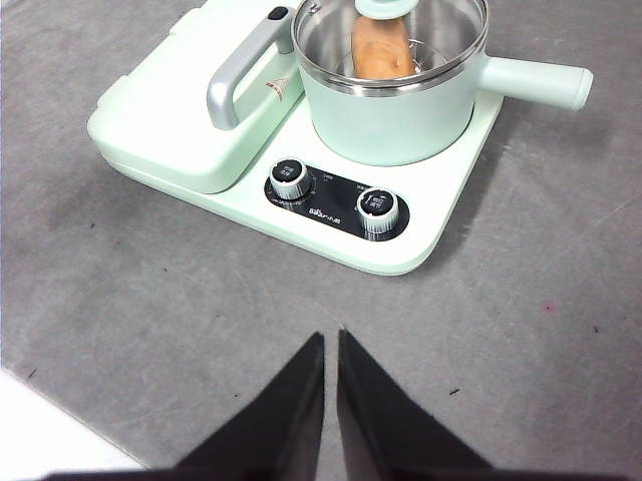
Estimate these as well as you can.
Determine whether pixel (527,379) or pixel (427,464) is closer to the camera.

Pixel (427,464)

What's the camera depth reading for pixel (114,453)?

35.9 centimetres

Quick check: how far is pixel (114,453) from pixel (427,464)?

37.1 centimetres

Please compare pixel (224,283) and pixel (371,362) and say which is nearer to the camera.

Pixel (371,362)

